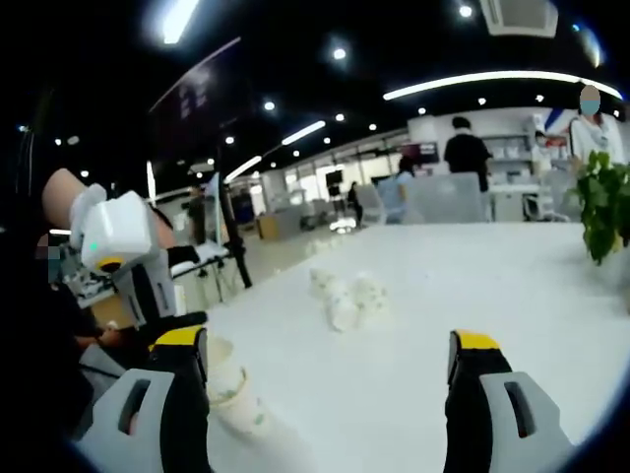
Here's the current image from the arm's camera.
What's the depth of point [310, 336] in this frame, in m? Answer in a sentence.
It's 0.37 m away.
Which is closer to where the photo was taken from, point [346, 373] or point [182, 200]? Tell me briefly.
Going with point [346, 373].
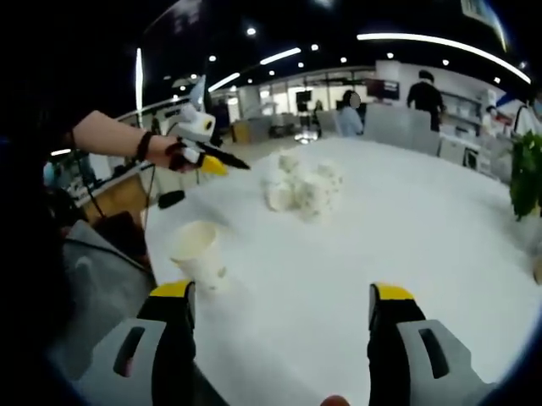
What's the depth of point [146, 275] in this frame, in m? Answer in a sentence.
It's 0.26 m away.
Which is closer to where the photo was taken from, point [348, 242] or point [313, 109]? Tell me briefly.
Going with point [348, 242].
